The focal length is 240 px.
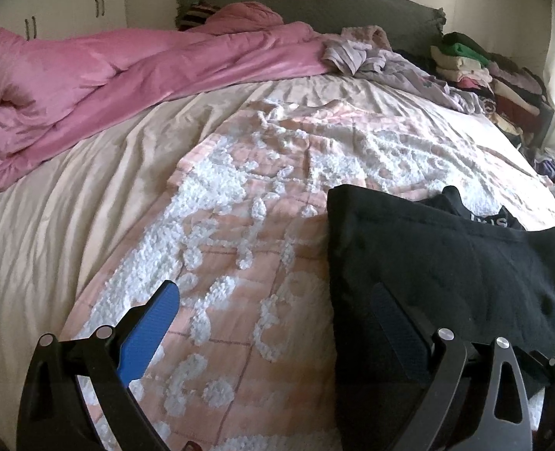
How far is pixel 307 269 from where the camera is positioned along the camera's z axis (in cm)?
18.0

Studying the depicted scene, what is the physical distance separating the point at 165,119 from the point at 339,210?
0.405m

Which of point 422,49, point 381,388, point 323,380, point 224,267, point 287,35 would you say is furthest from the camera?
point 422,49

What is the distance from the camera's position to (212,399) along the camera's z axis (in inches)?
4.57

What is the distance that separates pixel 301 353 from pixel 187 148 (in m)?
0.305

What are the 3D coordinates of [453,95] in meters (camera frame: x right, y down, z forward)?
(0.660, -0.475, 0.604)

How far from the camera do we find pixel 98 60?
0.321 meters

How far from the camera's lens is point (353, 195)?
18.2 centimetres

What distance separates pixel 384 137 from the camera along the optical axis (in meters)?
0.348

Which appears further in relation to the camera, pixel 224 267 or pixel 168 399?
pixel 224 267

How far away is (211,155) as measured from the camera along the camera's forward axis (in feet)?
0.944

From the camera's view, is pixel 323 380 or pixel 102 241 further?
pixel 102 241

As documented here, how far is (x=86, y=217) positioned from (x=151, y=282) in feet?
0.475

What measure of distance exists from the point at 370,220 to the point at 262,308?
10.7 cm

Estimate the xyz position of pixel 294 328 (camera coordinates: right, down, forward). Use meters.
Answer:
(0.012, 0.070, 0.152)

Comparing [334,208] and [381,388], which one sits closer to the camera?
[381,388]

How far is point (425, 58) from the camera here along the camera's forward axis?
1.164 meters

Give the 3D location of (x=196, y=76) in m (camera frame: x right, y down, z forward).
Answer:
(-0.209, -0.386, 0.504)

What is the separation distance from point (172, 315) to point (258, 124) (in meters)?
0.306

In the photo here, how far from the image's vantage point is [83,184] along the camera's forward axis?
0.258m

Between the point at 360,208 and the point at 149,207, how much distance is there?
20.4 cm

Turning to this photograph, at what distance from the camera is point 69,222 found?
20.7 cm

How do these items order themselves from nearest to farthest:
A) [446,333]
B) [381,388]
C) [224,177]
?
[446,333] → [381,388] → [224,177]
